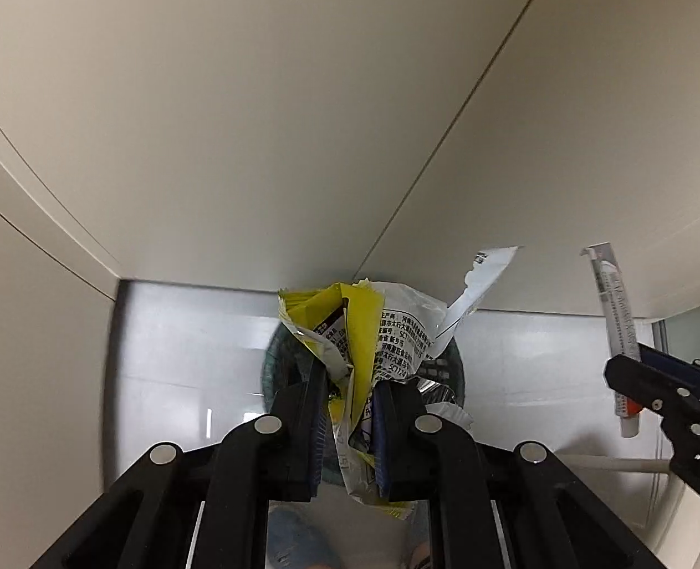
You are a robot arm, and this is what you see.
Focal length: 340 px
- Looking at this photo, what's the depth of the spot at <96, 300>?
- 0.456 m.
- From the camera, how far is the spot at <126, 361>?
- 0.585 m.
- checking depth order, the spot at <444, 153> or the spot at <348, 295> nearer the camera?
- The spot at <348, 295>.
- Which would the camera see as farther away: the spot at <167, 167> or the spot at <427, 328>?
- The spot at <167, 167>.
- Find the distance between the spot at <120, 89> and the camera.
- 0.161 m.
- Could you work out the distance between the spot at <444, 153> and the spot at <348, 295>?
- 0.174 m.
